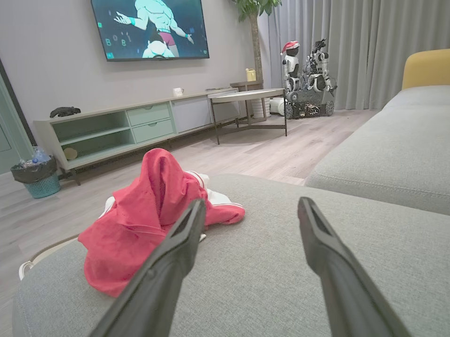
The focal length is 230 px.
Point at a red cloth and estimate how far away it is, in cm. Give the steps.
Location: (167, 190)
Opposite edges: (85, 275), (182, 169)
Size in the image = sqrt((182 - 85)^2 + (275 - 169)^2) = 144 px
Real size: about 18.0 cm
Distance from the camera = focal length * real size / size in the image = 230 * 18.0 / 144 = 28.8 cm
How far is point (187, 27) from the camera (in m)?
2.478
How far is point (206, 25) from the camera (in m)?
2.754
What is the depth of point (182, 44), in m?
2.464
